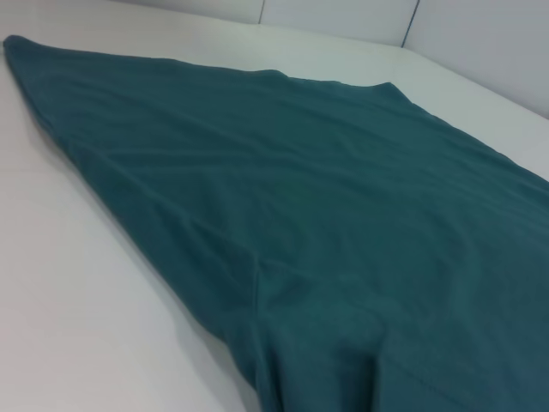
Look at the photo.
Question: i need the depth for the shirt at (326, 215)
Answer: 39.8 cm

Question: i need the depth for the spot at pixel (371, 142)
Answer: 57.0 cm

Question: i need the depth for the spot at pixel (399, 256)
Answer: 37.0 cm

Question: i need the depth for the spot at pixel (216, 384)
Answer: 23.9 cm

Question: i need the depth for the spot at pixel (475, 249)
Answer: 40.9 cm

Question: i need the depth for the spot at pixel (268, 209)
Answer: 38.2 cm

